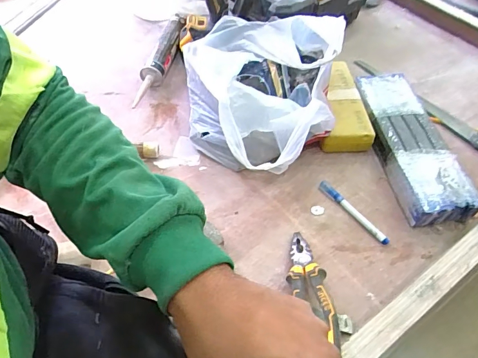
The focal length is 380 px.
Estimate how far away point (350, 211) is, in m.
0.62
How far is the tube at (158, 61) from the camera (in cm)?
82.9
